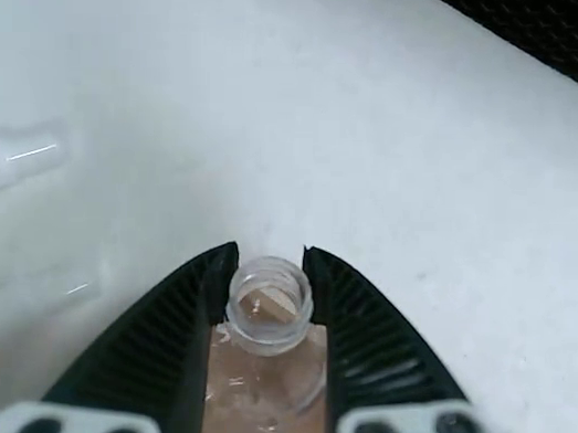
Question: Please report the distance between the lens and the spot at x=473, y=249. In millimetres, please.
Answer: 254

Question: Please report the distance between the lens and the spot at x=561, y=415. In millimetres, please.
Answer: 231

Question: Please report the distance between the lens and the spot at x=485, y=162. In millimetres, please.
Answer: 275

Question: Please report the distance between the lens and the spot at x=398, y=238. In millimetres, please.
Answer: 249

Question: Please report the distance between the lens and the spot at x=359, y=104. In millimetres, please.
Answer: 272

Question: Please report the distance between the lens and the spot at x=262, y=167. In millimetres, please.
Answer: 250

